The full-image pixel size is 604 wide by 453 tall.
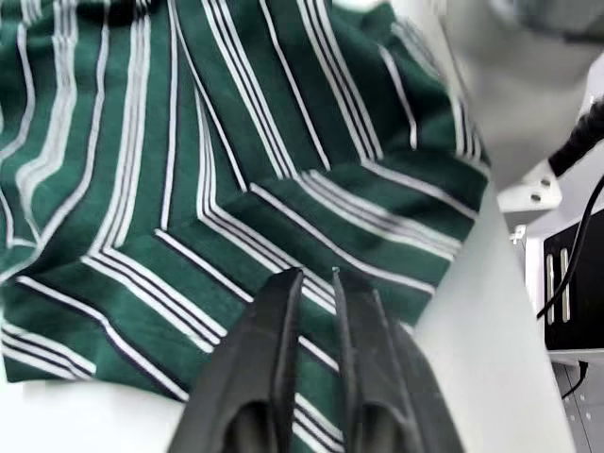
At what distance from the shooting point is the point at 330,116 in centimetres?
14.7

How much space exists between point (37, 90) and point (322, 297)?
215 millimetres

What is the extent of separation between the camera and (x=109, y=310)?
126mm

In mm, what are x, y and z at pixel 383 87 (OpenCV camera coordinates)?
(37, -78, 141)

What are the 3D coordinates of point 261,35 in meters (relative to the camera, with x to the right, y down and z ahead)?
(-0.025, -0.112, 0.151)

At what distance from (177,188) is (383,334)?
11.7 cm

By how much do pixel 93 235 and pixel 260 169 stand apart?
3.24 inches

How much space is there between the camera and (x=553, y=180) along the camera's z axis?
0.270 metres

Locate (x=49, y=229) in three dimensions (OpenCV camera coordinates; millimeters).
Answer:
(-118, -8, 130)

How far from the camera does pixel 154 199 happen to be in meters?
0.136

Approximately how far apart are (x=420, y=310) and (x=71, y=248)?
0.163m

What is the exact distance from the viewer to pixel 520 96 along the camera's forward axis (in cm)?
14.8

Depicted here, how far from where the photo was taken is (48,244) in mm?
127

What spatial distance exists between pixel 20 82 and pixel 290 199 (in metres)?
0.183

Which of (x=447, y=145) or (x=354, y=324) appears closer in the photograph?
(x=354, y=324)

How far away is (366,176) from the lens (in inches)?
5.46

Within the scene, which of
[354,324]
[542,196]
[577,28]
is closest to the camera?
[354,324]

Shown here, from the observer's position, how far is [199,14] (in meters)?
0.163

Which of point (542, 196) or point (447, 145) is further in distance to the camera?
point (542, 196)

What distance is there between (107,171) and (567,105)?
0.823 feet

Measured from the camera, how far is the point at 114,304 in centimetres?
12.6

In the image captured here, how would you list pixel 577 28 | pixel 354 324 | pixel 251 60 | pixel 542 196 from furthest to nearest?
pixel 542 196 > pixel 251 60 > pixel 577 28 > pixel 354 324

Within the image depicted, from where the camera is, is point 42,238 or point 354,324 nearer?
point 354,324
